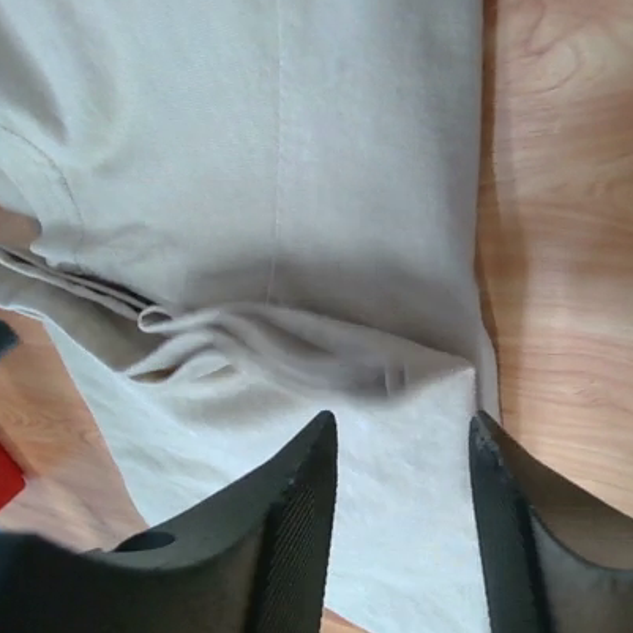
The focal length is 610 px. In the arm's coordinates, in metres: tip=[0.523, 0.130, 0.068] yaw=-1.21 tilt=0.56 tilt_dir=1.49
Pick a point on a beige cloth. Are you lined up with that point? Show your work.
Beige cloth: at (234, 141)
Where the gripper would land: (460, 349)
Offset right in the image ≈ -0.072 m
Offset up in the image ≈ 0.047 m
Image right, in the arm's axes = (cos(yaw), sin(yaw)) = (cos(-1.21), sin(-1.21)) = (0.353, -0.936)
Image up, in the arm's axes = (-sin(yaw), cos(yaw)) = (0.936, 0.353)
Move = offset right · image right + offset up · image up = -0.072 · (0.353, -0.936) + 0.047 · (0.936, 0.353) = (0.019, 0.084) m
New position = tip + move = (0.523, 0.130) + (0.019, 0.084) = (0.542, 0.214) m
Distance to move = √(0.019² + 0.084²) = 0.086 m
Lined up (within 0.02 m)? 0.086 ≥ 0.02, so no
